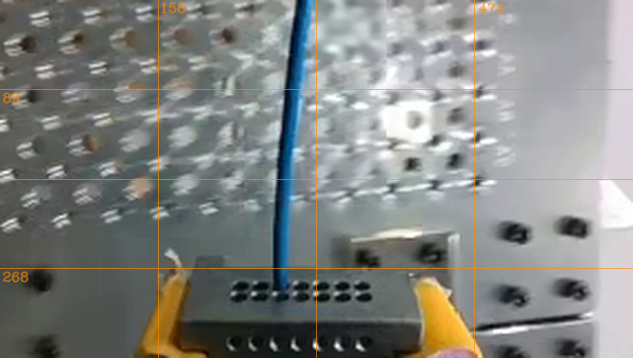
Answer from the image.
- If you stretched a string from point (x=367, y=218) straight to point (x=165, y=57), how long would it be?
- Roughly 11.1 centimeters.
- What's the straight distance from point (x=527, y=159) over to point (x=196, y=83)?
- Roughly 15.2 centimeters.
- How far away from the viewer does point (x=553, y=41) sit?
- Roughly 30.4 centimeters.
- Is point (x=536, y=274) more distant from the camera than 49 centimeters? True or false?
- False.
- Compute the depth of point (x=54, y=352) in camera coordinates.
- Roughly 27.9 centimeters.
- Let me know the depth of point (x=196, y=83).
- Roughly 27.7 centimeters.
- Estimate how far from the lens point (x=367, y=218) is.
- Roughly 29.9 centimeters.
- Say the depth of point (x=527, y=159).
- Roughly 31.0 centimeters.
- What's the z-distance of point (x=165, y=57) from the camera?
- Roughly 27.3 centimeters.
